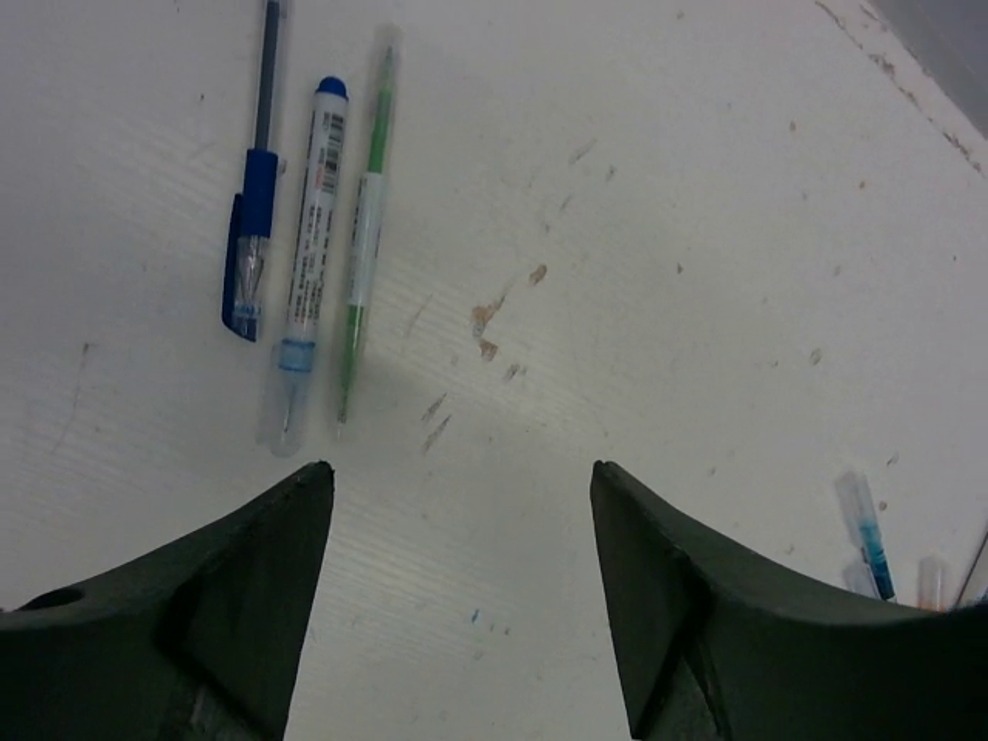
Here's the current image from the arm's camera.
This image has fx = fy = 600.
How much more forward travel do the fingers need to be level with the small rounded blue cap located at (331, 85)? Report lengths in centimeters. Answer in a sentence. The axial distance from the jaws to the small rounded blue cap located at (331, 85) is 13.2 centimeters.
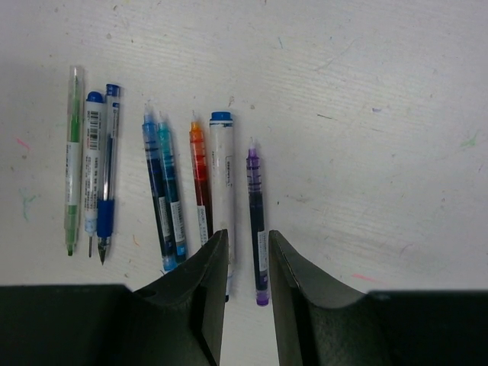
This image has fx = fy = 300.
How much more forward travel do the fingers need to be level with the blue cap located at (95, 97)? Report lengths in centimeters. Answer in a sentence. The axial distance from the jaws to the blue cap located at (95, 97) is 9.8 centimeters.
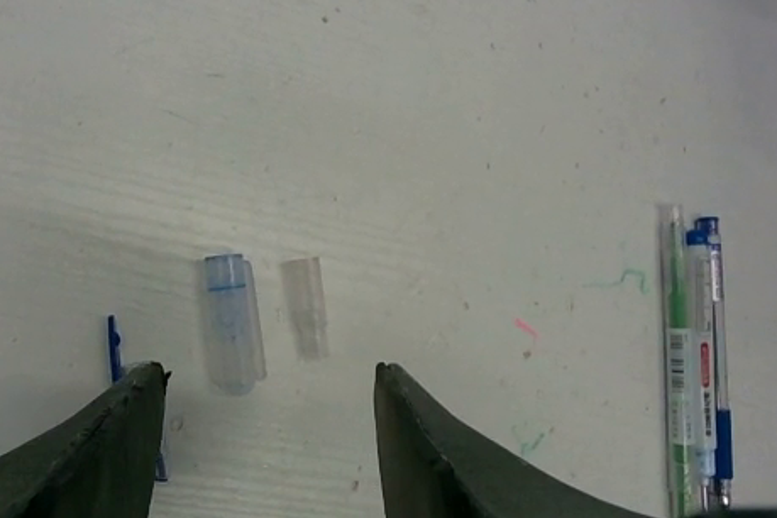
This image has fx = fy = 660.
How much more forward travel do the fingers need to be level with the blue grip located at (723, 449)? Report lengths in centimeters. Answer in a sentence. The axial distance from the jaws to the blue grip located at (723, 449) is 4.6 centimeters.
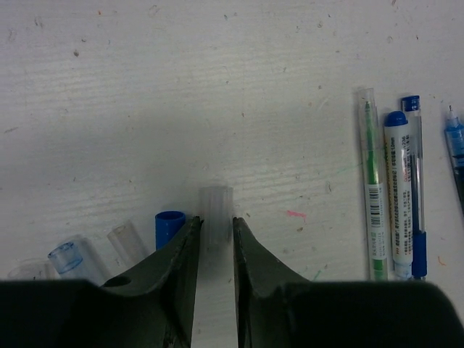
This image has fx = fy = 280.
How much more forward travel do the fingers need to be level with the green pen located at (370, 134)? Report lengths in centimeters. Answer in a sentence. The axial distance from the jaws to the green pen located at (370, 134) is 3.8 centimeters.
